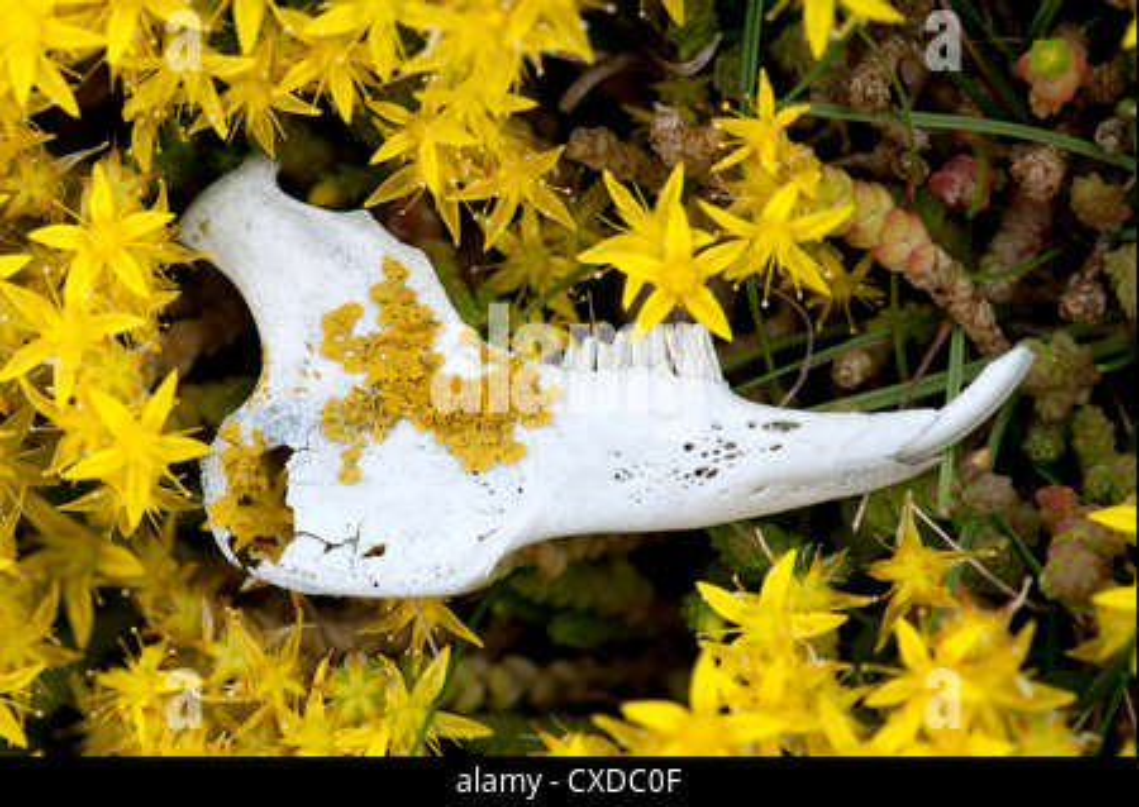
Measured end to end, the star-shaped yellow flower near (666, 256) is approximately 1.6 cm.
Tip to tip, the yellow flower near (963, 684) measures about 1.5 cm.
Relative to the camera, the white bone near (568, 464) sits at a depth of 14.3 cm.
